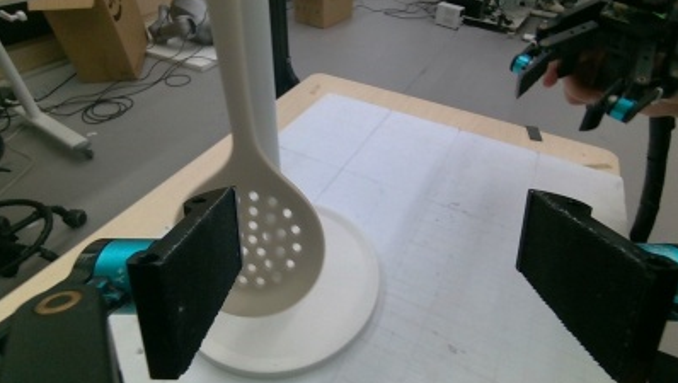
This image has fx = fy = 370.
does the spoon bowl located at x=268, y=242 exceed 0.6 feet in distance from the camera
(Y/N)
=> Y
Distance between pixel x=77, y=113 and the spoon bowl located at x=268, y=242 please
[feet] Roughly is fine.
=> 7 feet
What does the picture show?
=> A beige slotted spoon hangs from a white stand on a table, seen between the black jaws of a gripper.
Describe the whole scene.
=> A beige perforated spoon hangs on a white stand with a round base, on a wooden table with a white top. Black gripper jaws with teal parts frame the view, and another gripper is at the upper right. Cardboard boxes and cables sit on the grey floor behind.
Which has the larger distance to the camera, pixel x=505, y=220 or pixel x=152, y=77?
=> pixel x=152, y=77
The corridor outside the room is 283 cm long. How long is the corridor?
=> 283 cm
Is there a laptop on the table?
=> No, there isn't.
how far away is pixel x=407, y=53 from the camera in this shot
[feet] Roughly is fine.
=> 8 feet
